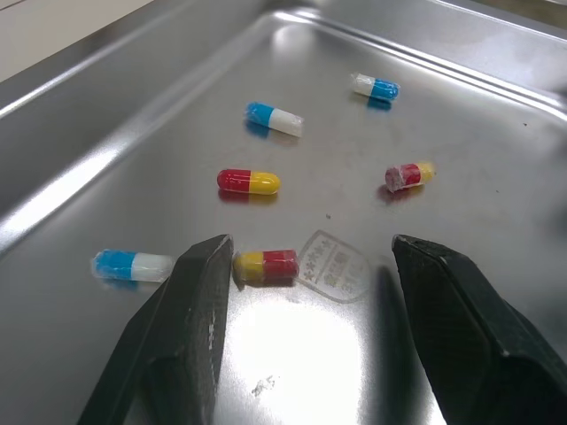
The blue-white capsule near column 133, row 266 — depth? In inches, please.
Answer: 3.5 in from the camera.
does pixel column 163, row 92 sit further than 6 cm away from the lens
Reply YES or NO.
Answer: YES.
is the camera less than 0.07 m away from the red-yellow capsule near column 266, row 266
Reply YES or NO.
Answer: NO.
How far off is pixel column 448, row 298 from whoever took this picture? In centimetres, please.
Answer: I'd say 7.3 cm.
